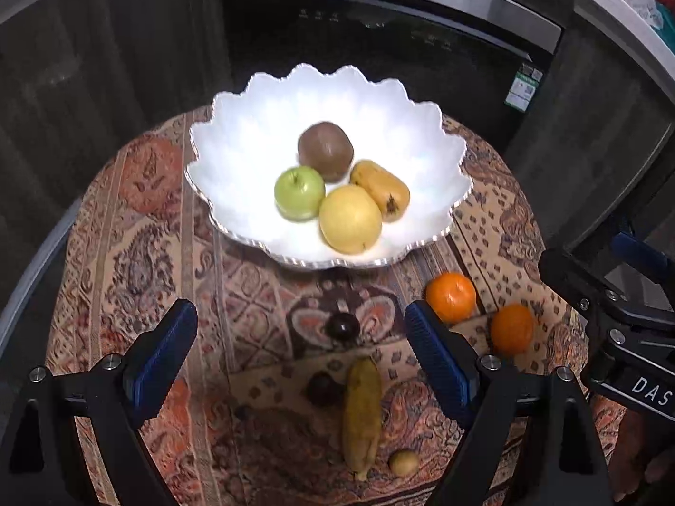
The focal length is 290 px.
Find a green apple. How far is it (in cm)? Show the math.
Location: (299, 192)
Opposite edges: (299, 165), (299, 222)
Apparent size = 222 - 165 = 57 px
Physical size ≈ 5.4 cm
Depth = focal length · physical size / apparent size = 290 · 5.4 / 57 = 27.5 cm
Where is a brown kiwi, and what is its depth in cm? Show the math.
Location: (326, 150)
Opposite edges: (301, 133), (350, 166)
Apparent size = √((350 - 301)² + (166 - 133)²) = 59 px
Physical size ≈ 6.1 cm
Depth = focal length · physical size / apparent size = 290 · 6.1 / 59 = 30.0 cm
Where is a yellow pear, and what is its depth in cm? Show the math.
Location: (350, 219)
Opposite edges: (331, 191), (366, 250)
Apparent size = √((366 - 331)² + (250 - 191)²) = 69 px
Physical size ≈ 5.8 cm
Depth = focal length · physical size / apparent size = 290 · 5.8 / 69 = 24.4 cm
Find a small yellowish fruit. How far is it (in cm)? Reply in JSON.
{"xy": [404, 462], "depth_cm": 15.3}
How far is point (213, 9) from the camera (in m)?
0.450
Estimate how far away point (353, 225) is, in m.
0.236
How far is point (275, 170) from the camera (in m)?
0.323
